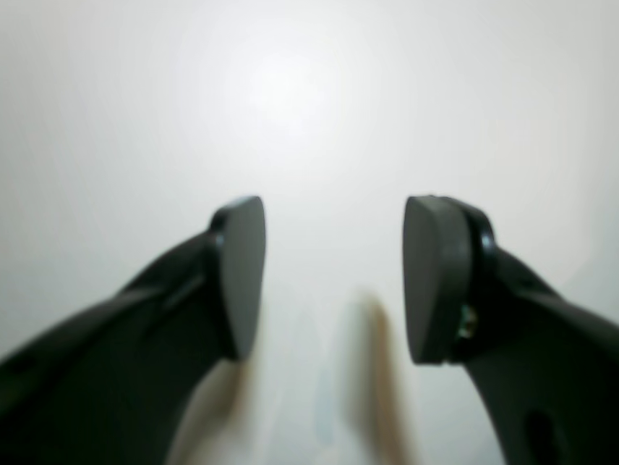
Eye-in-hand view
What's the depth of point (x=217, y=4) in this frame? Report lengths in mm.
171 millimeters.
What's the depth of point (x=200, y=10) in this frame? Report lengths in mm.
170 millimeters.
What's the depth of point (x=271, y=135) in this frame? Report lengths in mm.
163 millimeters.
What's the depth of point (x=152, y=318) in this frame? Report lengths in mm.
73 millimeters.
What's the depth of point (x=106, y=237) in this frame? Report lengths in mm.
152 millimeters.
